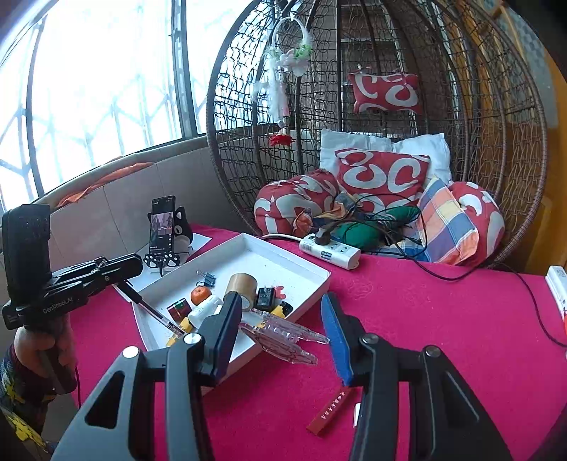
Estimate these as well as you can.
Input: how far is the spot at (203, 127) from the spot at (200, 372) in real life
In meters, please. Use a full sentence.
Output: A straight line from the spot at (200, 372) to the spot at (203, 127) would be 0.998 meters long.
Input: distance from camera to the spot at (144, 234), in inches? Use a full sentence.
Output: Seen from the camera, the spot at (144, 234) lies at a depth of 23.3 inches.
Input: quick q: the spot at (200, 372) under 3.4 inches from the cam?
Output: yes
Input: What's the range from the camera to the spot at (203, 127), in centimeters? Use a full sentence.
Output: Along the camera's viewing axis, the spot at (203, 127) is 83.9 centimeters out.
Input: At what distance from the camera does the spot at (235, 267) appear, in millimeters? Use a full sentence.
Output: The spot at (235, 267) lies at roughly 471 millimeters from the camera.
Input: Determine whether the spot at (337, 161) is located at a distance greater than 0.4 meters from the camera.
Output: yes
